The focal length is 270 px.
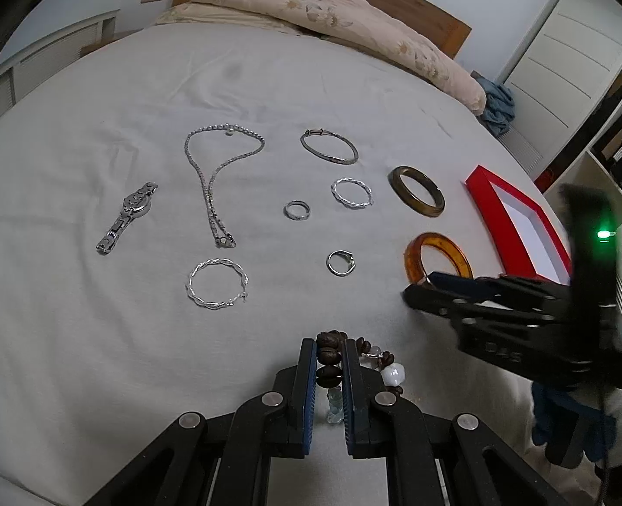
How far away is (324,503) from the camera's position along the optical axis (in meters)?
0.093

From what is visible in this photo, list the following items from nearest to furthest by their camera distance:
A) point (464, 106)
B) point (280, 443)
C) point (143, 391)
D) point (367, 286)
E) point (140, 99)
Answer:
point (280, 443), point (143, 391), point (367, 286), point (140, 99), point (464, 106)

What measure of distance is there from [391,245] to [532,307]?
0.129m

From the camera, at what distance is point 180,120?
0.253 m

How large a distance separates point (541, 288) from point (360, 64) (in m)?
0.942

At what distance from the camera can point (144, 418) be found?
96 mm

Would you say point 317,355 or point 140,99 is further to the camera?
point 140,99

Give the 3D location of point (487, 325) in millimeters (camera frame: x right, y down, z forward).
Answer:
(93, 37, 115)

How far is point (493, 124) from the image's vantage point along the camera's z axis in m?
1.345

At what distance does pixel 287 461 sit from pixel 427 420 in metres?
0.085

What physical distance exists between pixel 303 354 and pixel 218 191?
0.506 ft

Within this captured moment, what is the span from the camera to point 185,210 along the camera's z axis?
0.182m

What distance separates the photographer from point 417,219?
257 millimetres

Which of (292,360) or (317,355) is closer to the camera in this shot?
(317,355)

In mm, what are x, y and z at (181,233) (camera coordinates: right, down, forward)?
(-90, -15, 170)

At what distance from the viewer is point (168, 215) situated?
0.573 ft

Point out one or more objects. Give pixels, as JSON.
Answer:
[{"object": "mixed bead bracelet", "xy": [328, 356]}, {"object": "off-white bedsheet", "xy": [83, 330]}]

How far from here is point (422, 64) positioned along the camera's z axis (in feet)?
3.263
